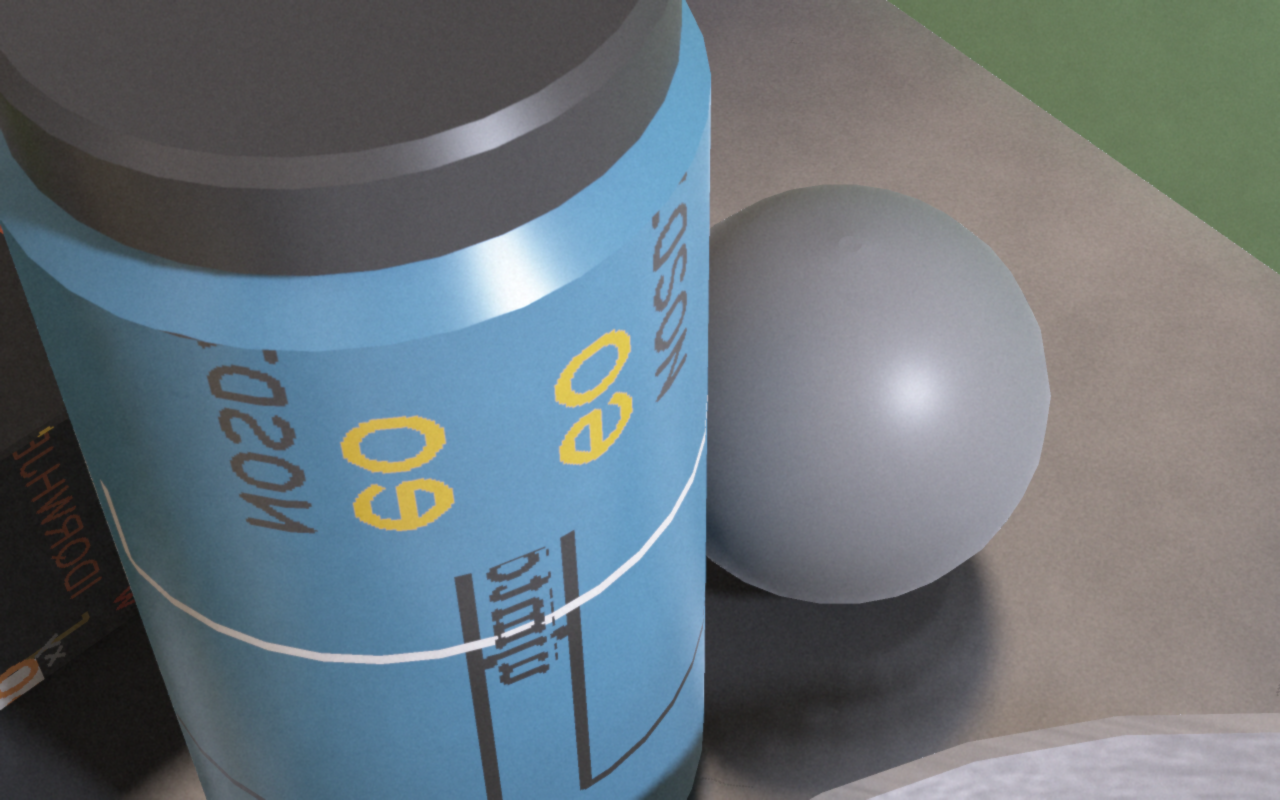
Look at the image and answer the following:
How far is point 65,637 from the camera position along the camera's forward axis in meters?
0.321

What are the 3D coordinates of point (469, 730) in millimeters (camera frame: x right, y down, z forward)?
(-21, 40, 242)

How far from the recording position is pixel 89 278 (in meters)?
0.194

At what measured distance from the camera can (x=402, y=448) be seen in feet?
0.659

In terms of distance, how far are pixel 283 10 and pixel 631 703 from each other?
108 millimetres

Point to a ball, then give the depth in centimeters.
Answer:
[863,394], 28.4 centimeters

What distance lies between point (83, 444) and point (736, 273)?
106 mm

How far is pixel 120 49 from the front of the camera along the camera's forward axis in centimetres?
18.8

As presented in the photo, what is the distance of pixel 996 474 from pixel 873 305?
33 mm

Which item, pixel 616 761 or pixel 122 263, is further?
pixel 616 761

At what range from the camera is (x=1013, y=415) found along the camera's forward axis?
0.295 meters

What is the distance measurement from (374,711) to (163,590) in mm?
29

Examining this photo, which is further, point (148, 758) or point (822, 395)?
point (148, 758)

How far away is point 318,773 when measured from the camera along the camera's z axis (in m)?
0.250

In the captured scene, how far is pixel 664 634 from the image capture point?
0.844ft

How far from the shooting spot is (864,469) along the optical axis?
286mm

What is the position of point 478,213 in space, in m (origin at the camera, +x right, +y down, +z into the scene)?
(-0.015, -0.017, 0.185)

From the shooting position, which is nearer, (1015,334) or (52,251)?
(52,251)
